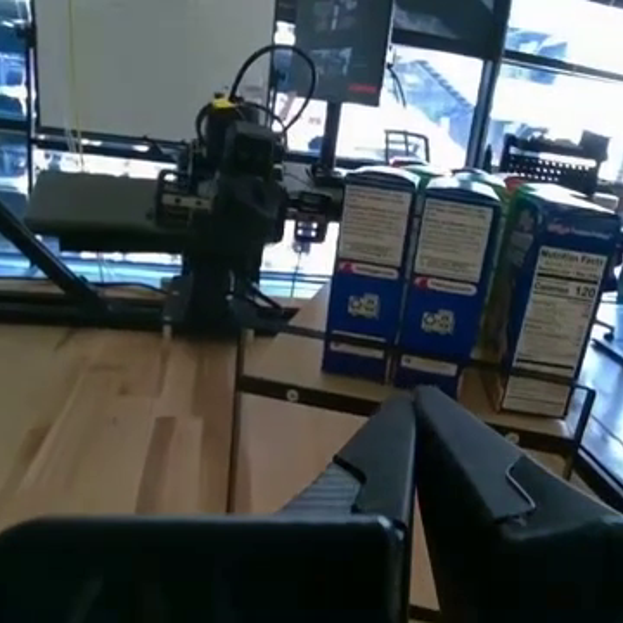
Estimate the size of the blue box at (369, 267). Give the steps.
Physical size ≈ 12.4 cm
Edges: (355, 374), (384, 167)
Size in the image = √((384 − 355)² + (374 − 167)²) = 209 px
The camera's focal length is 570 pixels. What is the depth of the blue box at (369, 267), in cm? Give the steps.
Distance from the camera = focal length × physical size / size in the image = 570 × 12.4 / 209 = 33.8 cm
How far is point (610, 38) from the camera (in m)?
3.75
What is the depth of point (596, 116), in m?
3.87
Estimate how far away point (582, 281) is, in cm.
30.1
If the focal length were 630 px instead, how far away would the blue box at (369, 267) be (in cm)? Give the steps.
Distance from the camera = focal length × physical size / size in the image = 630 × 12.4 / 209 = 37.4 cm
